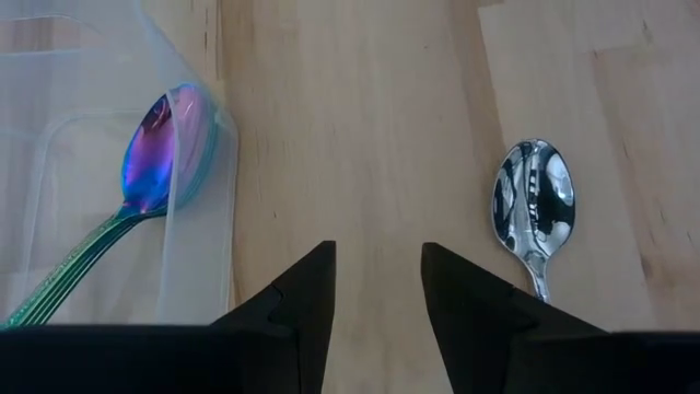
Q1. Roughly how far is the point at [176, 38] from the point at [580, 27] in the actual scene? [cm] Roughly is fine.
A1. About 21 cm, straight-line.

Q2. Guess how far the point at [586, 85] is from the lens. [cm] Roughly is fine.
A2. Approximately 17 cm.

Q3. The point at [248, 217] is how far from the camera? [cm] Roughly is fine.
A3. About 18 cm.

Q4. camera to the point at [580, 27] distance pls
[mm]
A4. 170 mm, roughly.

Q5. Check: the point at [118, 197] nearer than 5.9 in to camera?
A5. no

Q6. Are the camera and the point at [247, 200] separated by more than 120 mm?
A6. yes

